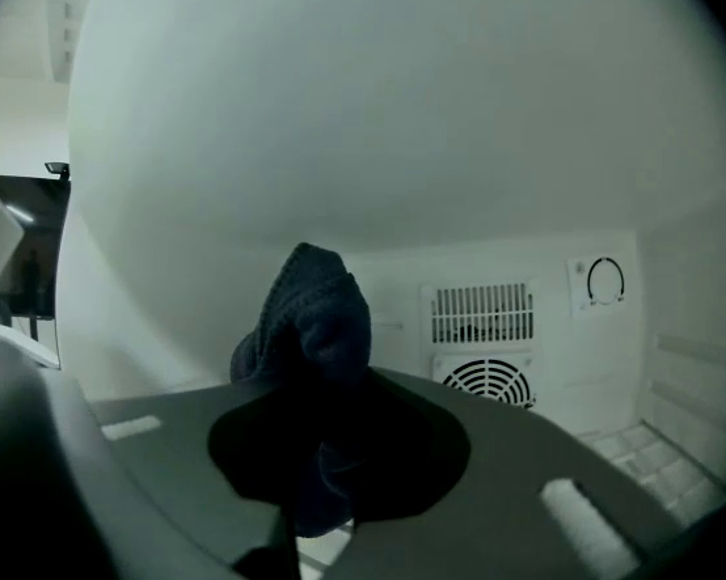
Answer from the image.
point (458, 231) distance from the cloth near (307, 325) = 13.3 centimeters.
front-most of the cloth near (307, 325), the slotted vent near (482, 310) = The cloth.
farther of point (392, 320) and point (489, 297) = Point (392, 320).
direct distance point (392, 320)–the slotted vent near (482, 310) = 7.9 centimeters.
point (486, 393) camera range = 14.2 centimeters.
